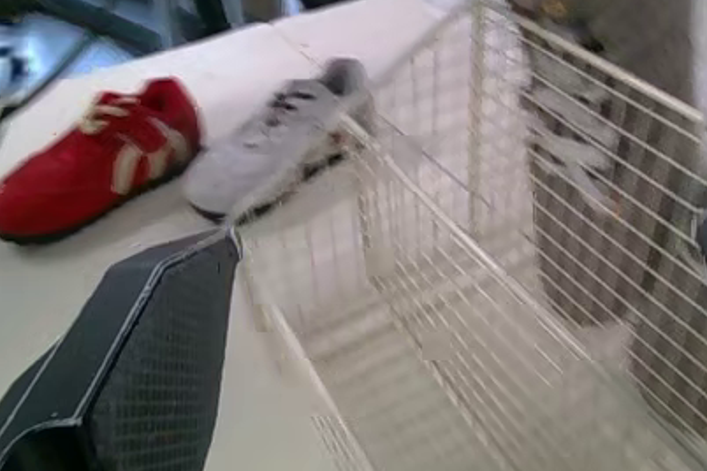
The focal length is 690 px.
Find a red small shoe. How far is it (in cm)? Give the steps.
Location: (88, 160)
Endpoints: (72, 129), (115, 206)
Apparent size = √((115 − 72)² + (206 − 129)²) = 88 px
Physical size ≈ 6.3 cm
Distance from the camera = focal length × physical size ÷ apparent size = 690 × 6.3 ÷ 88 = 49.4 cm
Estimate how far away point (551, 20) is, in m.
0.274
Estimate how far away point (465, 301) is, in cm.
42.1
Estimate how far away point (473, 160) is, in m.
0.380
